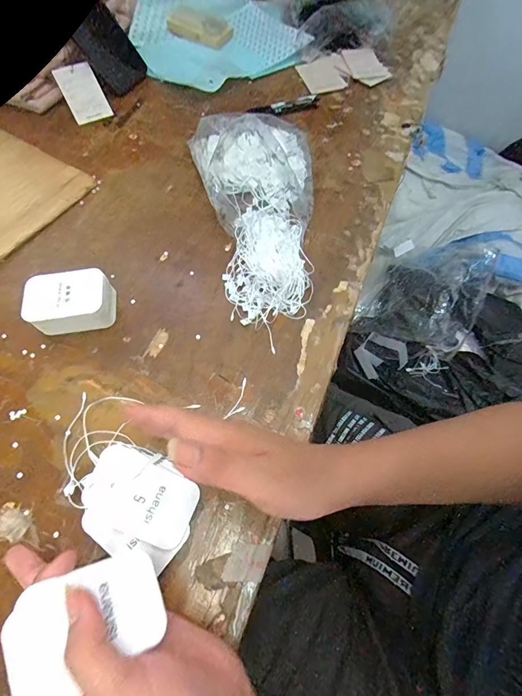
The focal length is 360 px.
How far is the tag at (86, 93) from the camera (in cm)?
49.0
